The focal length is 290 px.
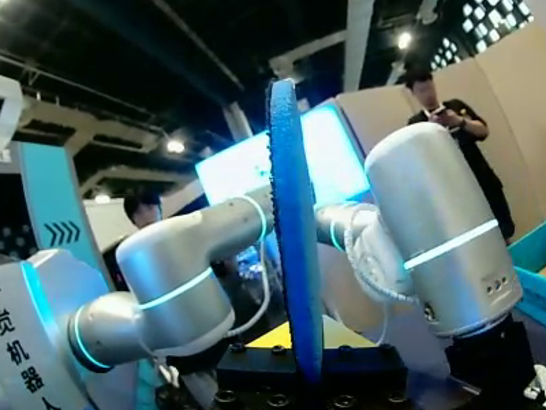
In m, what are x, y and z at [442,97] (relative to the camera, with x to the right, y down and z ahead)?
(1.343, -0.890, 1.914)

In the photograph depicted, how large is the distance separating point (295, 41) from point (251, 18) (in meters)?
1.03

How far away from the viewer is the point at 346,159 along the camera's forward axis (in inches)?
73.13

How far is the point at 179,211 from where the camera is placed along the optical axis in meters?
2.53

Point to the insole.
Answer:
[296, 287]

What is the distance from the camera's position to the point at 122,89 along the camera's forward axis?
3.84m

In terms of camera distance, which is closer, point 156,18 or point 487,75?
point 487,75

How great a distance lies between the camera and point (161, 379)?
2197 mm

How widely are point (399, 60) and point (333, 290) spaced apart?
542.5cm

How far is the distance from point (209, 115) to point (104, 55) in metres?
2.66

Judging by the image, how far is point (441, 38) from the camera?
13.576ft

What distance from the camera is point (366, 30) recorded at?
13.971ft

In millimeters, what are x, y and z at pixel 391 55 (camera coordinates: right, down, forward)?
(2380, -3197, 5102)

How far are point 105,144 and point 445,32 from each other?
6695 mm

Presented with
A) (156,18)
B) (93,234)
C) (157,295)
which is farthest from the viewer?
(156,18)

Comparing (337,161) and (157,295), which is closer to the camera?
(157,295)

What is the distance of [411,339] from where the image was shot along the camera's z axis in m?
0.71

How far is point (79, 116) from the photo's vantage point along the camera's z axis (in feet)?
12.36
